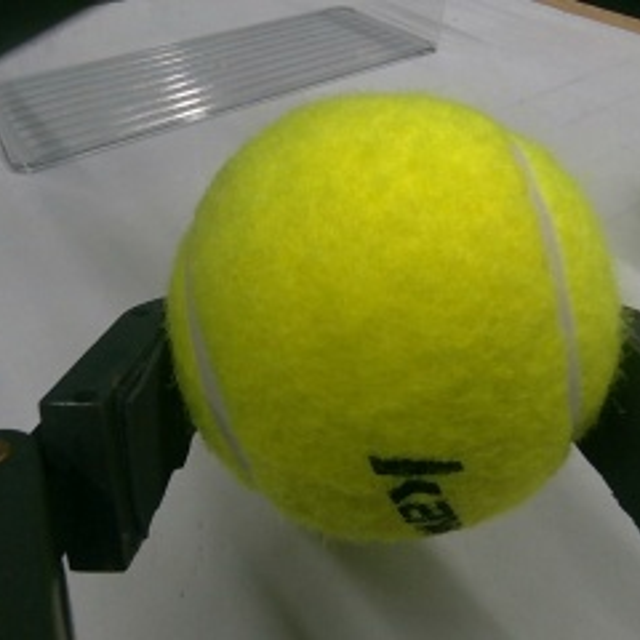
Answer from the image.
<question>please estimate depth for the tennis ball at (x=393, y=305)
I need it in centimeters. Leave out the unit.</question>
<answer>5.0</answer>
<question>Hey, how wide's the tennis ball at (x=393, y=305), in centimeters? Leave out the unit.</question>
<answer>4.7</answer>
